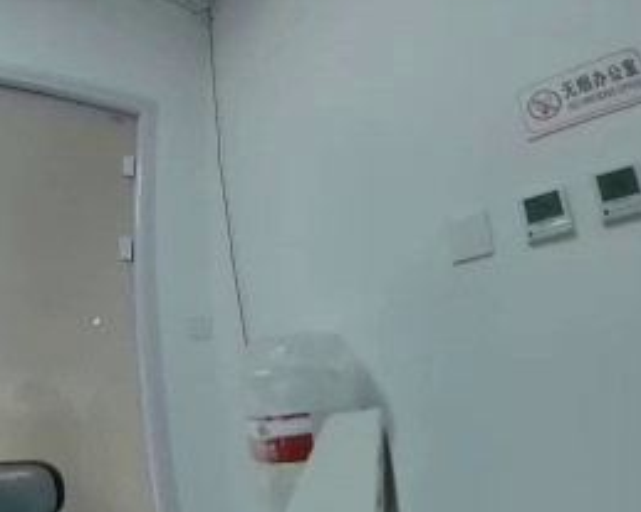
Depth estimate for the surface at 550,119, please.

67.0 cm.

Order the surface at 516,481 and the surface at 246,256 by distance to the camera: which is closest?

The surface at 516,481.

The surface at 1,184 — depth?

112.3 cm.

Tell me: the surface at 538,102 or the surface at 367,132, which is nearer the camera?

The surface at 538,102.

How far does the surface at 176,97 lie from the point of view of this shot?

168.5 cm.

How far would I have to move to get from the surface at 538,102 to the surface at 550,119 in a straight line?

4.9 cm.

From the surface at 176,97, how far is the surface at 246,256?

92.6 cm.

